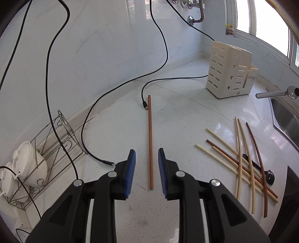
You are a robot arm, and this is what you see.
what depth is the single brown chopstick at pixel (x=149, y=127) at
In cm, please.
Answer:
About 25.4 cm.
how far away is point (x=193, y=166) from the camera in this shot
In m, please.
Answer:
About 0.185 m.
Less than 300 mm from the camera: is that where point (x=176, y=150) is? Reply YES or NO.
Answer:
YES.
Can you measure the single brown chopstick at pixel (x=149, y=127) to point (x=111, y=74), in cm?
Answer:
About 18.5 cm.
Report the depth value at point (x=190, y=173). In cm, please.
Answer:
About 17.7 cm.
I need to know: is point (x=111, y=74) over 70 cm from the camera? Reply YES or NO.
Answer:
NO.
